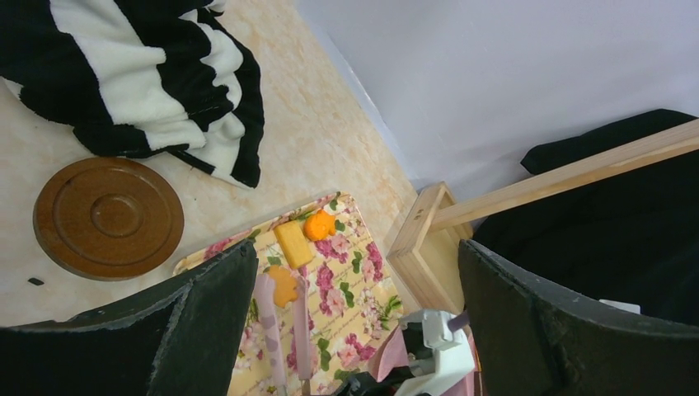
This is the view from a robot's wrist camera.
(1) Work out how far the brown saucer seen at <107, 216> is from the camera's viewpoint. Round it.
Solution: 30 centimeters
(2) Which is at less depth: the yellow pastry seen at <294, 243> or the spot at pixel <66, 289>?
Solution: The spot at pixel <66, 289>
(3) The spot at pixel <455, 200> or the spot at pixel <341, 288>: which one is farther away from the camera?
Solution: The spot at pixel <455, 200>
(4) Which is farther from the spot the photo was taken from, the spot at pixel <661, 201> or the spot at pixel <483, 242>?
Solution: The spot at pixel <483, 242>
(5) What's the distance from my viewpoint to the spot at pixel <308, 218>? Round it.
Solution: 47 centimeters
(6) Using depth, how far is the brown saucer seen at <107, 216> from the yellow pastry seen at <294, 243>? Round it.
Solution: 20 centimeters
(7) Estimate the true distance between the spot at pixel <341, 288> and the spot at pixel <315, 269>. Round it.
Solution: 5 centimeters
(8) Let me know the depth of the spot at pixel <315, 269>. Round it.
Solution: 45 centimeters
